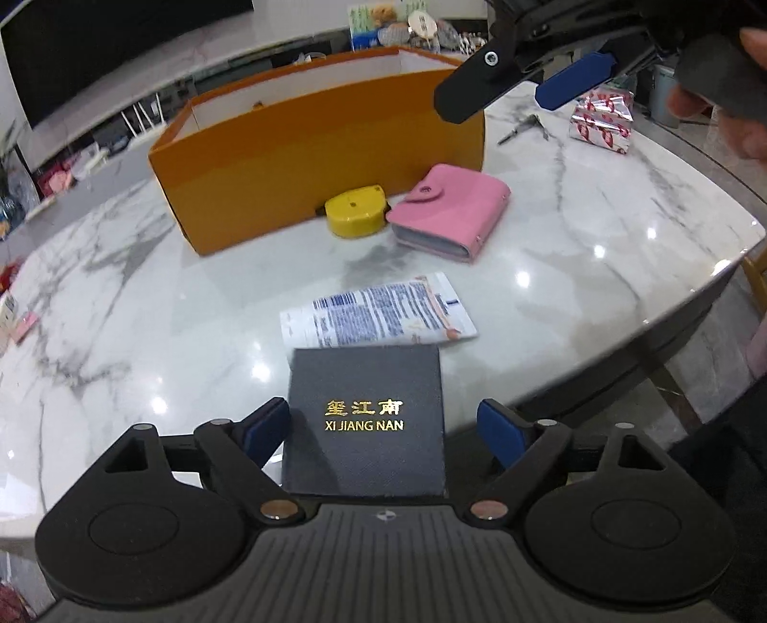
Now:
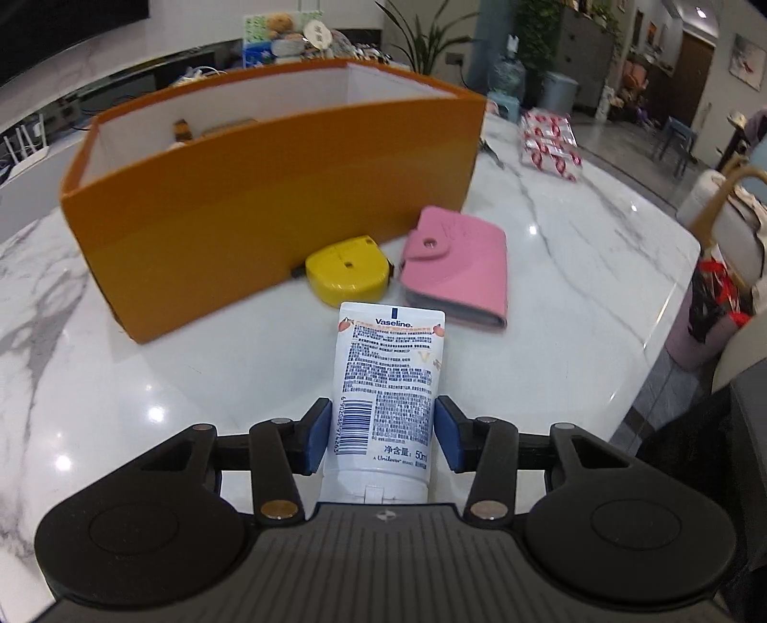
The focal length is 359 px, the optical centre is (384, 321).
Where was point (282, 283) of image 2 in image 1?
[310, 219]
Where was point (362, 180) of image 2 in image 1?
[367, 141]
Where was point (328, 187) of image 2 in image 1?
[337, 146]
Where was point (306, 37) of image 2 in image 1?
[411, 26]
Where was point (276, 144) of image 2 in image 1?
[290, 116]
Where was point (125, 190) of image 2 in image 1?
[190, 149]
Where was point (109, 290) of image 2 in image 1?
[181, 214]
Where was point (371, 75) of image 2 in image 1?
[414, 60]
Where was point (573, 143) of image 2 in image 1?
[627, 117]
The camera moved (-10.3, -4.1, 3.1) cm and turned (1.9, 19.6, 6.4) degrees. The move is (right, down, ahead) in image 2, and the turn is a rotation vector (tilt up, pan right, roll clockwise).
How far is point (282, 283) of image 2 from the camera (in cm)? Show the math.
Same point in image 1: (310, 219)
Lens distortion: small
Corrected for the turn = (310, 219) rotated by (-1.9, -19.6, -6.4) degrees = (155, 235)
Disparity in x = 155 - 282 = -127 px
Pixels from centre = 155 - 384 = -229 px
Depth = (focal length · move right - pixels from centre · move ahead) / disparity = (359 · (-10.3) - (-229) · 3.1) / (-127) = (-3697.7 - (-709.9)) / (-127) = -2987.8 / (-127) = 23.5 cm
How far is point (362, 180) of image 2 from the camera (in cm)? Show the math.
Same point in image 1: (367, 141)
Lens distortion: too large to triangulate
Depth ≈ 21.4 cm
